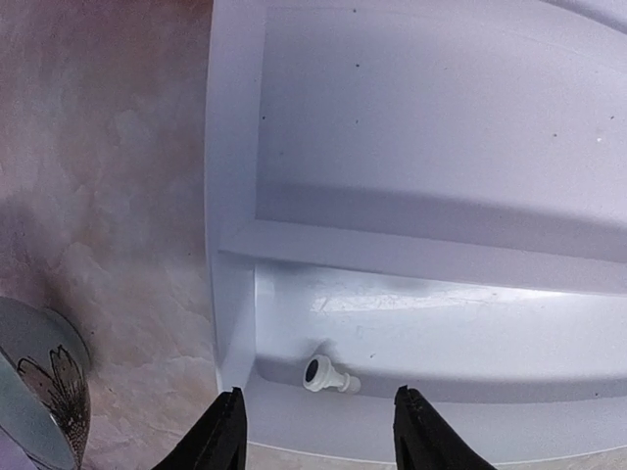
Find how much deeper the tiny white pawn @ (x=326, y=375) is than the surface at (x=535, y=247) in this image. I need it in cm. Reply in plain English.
by 2.1 cm
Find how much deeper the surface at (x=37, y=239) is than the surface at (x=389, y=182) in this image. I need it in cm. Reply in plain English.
by 3.7 cm
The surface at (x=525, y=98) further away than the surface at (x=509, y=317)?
No.
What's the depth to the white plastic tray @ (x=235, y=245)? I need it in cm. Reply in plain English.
Maybe 11.3 cm.
